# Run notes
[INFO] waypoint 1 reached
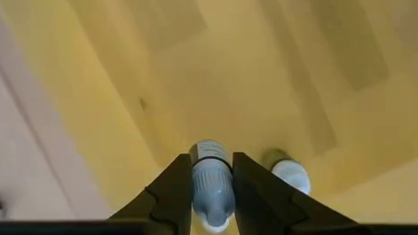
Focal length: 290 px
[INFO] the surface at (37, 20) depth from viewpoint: 0.17 meters
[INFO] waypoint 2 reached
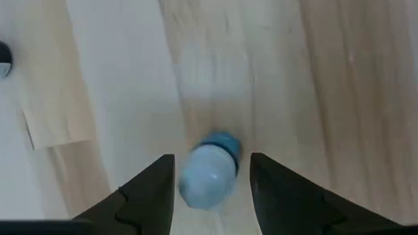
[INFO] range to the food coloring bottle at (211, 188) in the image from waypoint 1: 0.09 meters
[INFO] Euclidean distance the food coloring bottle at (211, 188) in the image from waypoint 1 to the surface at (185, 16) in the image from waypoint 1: 0.12 meters
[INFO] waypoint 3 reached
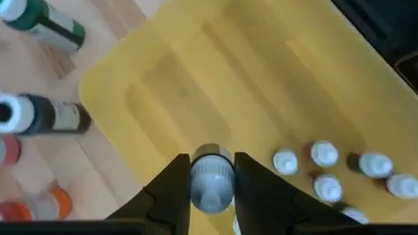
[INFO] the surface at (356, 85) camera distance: 0.26 meters
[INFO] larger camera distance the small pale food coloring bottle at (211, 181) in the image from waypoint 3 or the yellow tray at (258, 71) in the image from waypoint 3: the yellow tray
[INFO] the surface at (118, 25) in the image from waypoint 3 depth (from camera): 0.29 meters
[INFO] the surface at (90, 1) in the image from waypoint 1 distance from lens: 0.17 meters
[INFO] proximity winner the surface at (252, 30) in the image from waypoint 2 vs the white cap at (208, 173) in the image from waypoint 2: the white cap at (208, 173) in the image from waypoint 2
